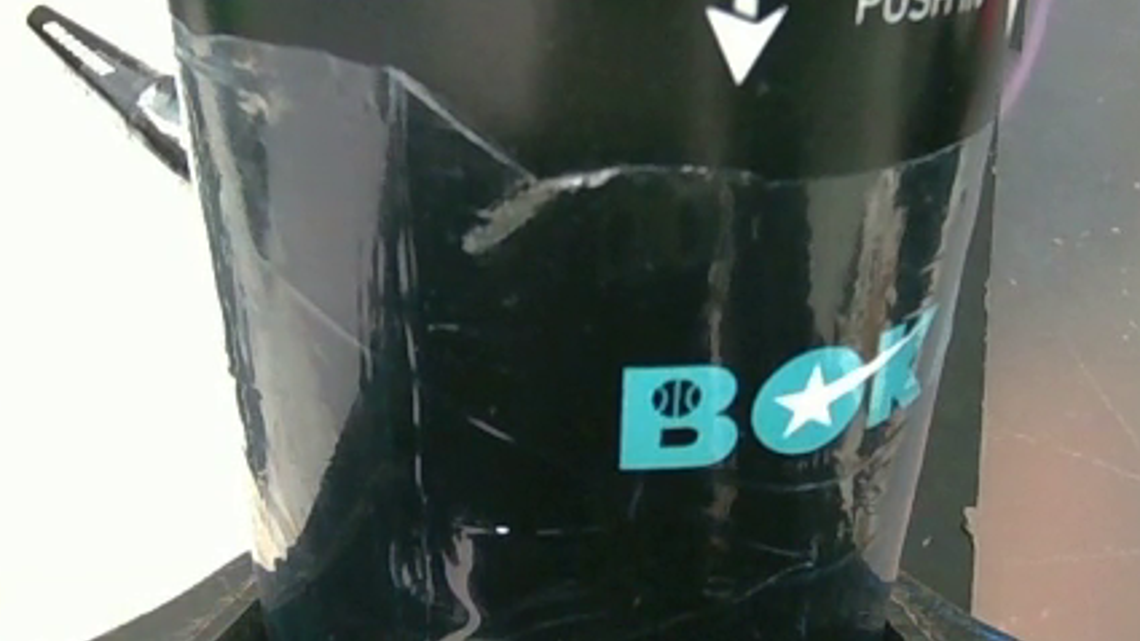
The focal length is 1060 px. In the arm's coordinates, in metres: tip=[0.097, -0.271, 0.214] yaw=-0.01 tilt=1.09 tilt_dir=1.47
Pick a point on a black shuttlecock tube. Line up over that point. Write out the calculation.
Black shuttlecock tube: at (591, 76)
Going straight down, the gripper lands at: (570, 547)
Gap right in the image ≈ -0.015 m
Gap up in the image ≈ 0.018 m
Image right, in the arm's axes = (cos(yaw), sin(yaw)) = (cos(-0.01), sin(-0.01)) = (1.000, -0.010)
Image up, in the arm's axes = (-sin(yaw), cos(yaw)) = (0.010, 1.000)
Move = gap right · image right + gap up · image up = -0.015 · (1.000, -0.010) + 0.018 · (0.010, 1.000) = (-0.015, 0.018) m
Goal = tip + move = (0.097, -0.271) + (-0.015, 0.018) = (0.082, -0.253) m
Length of the move = √((-0.015)² + 0.018²) = 0.023 m
Lined up already (within 0.02 m)? 0.023 ≥ 0.02, so no
